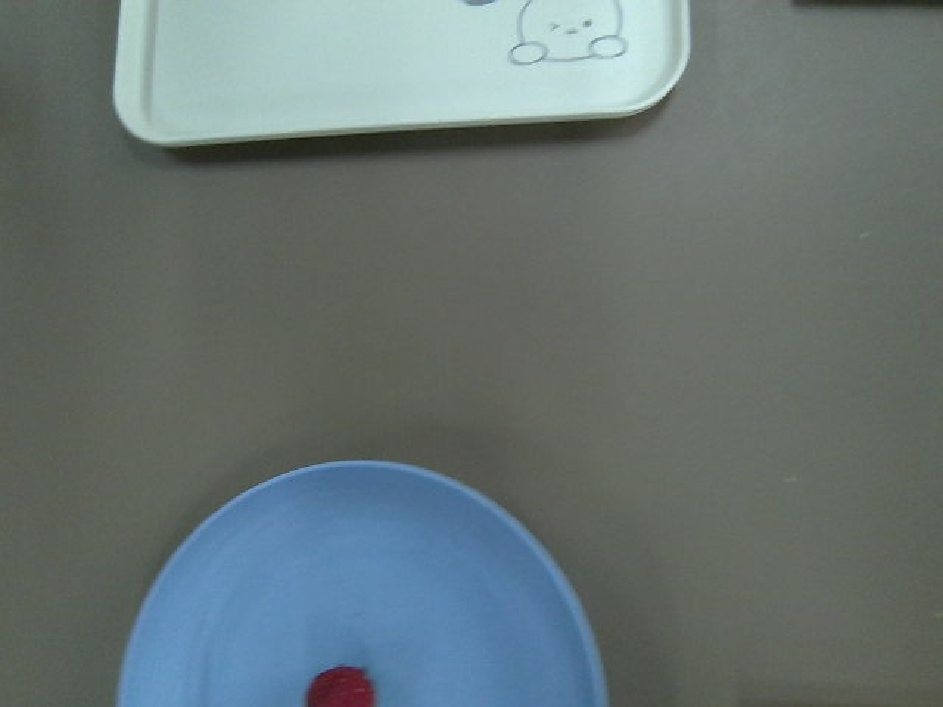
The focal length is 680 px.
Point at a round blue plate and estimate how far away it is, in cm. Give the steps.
Pixel: (369, 575)
Edge pixels: (155, 584), (569, 584)
Span in the image = 569 - 155 = 414 px
Actual span ≈ 18.7 cm
Distance = focal length * actual span / span in the image = 680 * 18.7 / 414 = 30.7 cm
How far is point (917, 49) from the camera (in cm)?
33.2
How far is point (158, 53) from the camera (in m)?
0.385
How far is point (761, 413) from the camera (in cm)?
32.0
